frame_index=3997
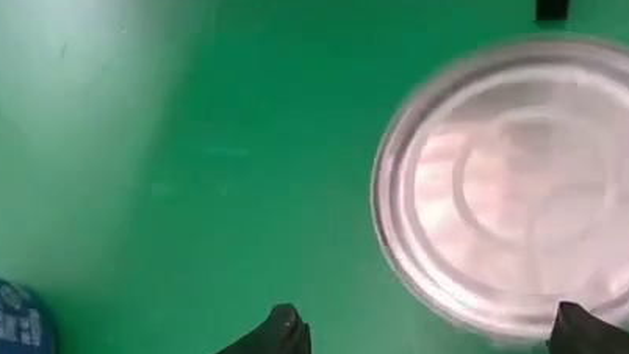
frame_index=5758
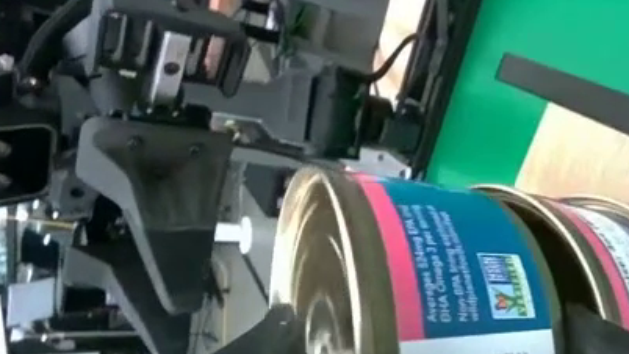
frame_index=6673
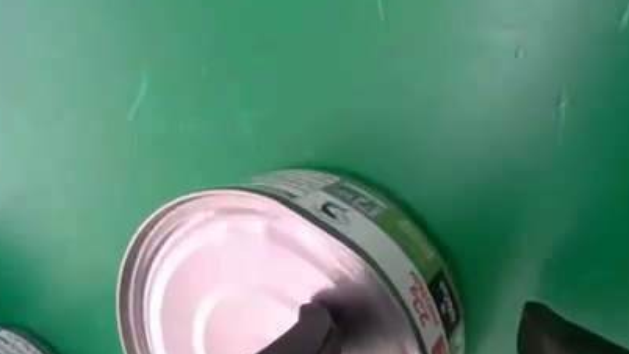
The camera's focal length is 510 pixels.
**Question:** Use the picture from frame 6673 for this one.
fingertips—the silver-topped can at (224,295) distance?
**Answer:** 48 mm

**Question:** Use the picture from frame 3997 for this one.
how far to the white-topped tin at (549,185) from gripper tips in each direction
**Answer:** right by 34 mm; up by 25 mm; forward by 34 mm

